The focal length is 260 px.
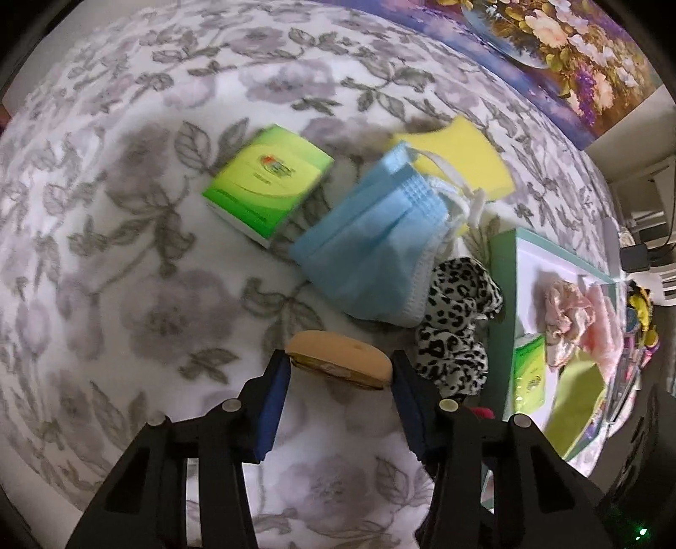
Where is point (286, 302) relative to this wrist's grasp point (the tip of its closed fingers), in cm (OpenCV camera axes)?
(-2.8, -2.8, 1.2)

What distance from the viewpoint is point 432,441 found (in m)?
0.063

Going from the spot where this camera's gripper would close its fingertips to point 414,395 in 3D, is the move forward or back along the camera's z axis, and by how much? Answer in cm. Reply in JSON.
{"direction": "back", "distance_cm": 4.9}

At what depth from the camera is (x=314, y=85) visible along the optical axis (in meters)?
0.165

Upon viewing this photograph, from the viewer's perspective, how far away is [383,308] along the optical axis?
0.131 metres

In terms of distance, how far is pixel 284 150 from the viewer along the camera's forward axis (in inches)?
5.06

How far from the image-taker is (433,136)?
14.3 cm

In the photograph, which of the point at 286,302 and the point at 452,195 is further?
the point at 286,302

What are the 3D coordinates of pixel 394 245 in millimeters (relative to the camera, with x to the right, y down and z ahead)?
(26, -21, 116)

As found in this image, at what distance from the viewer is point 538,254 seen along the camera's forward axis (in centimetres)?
18.9

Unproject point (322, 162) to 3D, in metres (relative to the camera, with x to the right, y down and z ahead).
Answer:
(-0.008, -0.072, 0.134)

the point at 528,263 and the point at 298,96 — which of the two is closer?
the point at 298,96

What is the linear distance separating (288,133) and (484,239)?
0.163 meters

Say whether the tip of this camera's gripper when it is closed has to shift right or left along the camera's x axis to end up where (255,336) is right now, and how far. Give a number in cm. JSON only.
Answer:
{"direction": "left", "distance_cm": 4.4}

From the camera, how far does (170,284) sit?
0.128 meters

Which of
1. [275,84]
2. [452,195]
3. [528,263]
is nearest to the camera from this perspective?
[452,195]

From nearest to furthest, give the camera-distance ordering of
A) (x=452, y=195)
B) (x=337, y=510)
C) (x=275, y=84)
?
1. (x=452, y=195)
2. (x=337, y=510)
3. (x=275, y=84)

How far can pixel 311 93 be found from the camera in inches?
6.42

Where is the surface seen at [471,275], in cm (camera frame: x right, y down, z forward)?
(7.5, -0.8, 13.1)

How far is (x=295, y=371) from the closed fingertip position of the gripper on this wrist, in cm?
2.7

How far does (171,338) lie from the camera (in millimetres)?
125

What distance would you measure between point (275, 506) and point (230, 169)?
0.210 m

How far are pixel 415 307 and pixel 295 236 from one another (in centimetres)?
7.8

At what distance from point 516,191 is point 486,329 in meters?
0.149

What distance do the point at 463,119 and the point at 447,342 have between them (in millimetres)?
172

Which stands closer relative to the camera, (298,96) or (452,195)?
(452,195)

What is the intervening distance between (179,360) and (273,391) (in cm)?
7.9
